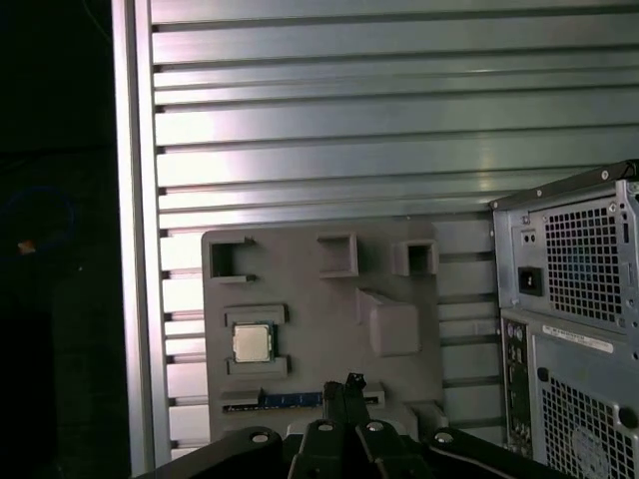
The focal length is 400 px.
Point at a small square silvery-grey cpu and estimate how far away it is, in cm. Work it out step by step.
Position in the image: (252, 338)
Edges: (232, 344), (271, 342)
Apparent size = sqrt((271 - 232)^2 + (344 - 342)^2) = 39 px
Actual size: about 3.5 cm
Depth = focal length * actual size / apparent size = 400 * 3.5 / 39 = 35.9 cm
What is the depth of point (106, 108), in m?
1.245
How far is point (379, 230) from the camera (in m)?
0.375
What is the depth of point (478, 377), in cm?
38.3
